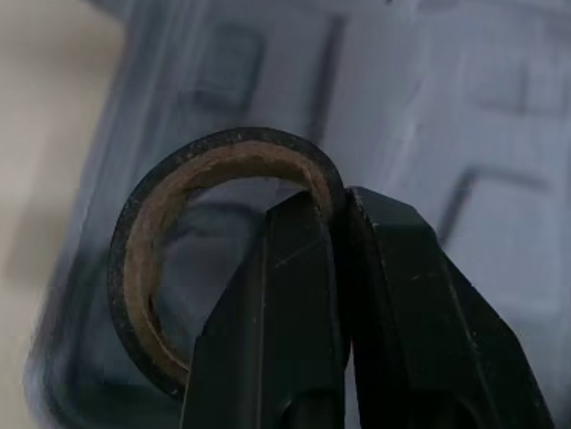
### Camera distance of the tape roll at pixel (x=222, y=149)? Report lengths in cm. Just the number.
9.7

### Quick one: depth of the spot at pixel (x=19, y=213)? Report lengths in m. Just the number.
0.124

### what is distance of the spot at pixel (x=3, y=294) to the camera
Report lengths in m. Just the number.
0.119

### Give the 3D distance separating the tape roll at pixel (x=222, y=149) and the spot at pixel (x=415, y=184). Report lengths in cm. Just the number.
4.6

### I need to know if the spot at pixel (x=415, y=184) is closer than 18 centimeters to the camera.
Yes.

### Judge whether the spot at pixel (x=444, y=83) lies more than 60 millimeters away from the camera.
Yes.

